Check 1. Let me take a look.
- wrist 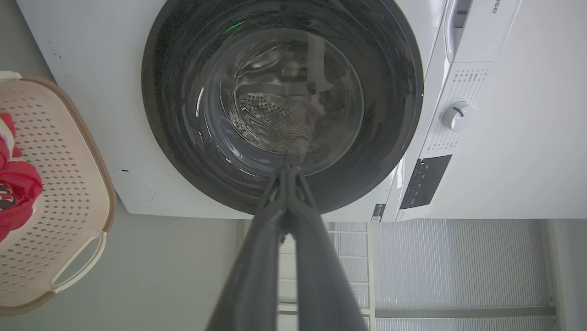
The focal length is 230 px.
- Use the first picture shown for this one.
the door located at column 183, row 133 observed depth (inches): 18
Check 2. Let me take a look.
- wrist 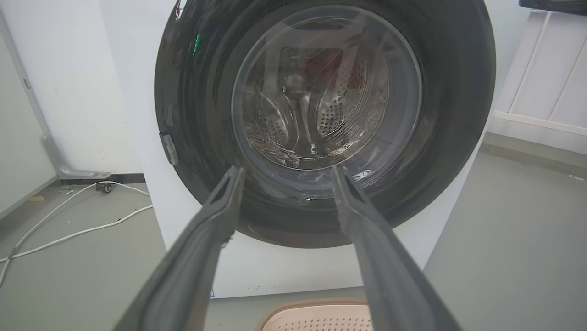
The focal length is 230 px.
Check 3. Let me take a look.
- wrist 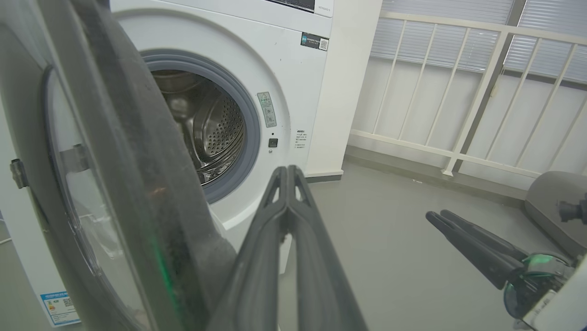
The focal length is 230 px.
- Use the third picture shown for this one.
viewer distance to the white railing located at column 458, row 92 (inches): 61
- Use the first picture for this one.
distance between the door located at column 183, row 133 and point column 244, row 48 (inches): 8
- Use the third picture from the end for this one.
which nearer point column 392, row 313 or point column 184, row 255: point column 184, row 255
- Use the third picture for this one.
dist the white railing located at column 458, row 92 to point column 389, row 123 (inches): 20
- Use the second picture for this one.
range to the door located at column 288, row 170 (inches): 17
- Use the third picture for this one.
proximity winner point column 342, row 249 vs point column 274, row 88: point column 274, row 88
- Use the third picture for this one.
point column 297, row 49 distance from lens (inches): 18
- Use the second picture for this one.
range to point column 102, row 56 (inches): 30
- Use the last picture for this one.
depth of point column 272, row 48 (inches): 17
